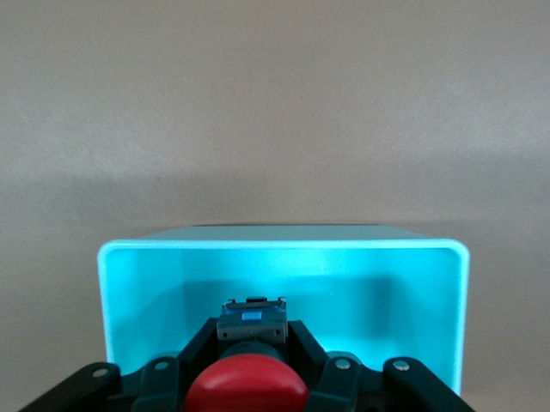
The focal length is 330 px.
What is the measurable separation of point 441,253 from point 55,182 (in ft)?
0.69

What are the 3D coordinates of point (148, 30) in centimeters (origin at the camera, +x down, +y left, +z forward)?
(-10.0, 7.2, 18.4)

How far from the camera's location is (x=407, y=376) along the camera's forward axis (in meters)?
0.10

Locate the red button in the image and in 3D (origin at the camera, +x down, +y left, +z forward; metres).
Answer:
(247, 386), at (0.051, 0.009, 0.095)

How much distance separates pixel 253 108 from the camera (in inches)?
7.36

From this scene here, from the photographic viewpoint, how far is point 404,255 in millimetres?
183

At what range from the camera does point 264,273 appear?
0.20 m

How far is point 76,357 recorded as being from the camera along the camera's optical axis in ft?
0.69

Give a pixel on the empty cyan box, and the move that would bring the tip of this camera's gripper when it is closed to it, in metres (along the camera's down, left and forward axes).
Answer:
(284, 280), offset (-0.020, -0.014, 0.033)

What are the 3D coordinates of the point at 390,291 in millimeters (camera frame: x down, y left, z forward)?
(48, -66, 194)

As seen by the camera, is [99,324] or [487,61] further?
[99,324]

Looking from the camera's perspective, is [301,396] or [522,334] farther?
[522,334]

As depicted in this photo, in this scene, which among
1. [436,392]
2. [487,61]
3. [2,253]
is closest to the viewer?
[436,392]

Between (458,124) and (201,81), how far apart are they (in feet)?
0.48

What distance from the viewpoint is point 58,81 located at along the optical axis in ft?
0.62

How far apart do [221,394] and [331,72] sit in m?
0.16

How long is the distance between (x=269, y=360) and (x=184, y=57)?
163mm

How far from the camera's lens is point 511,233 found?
0.624ft

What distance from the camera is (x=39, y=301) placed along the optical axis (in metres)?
0.21
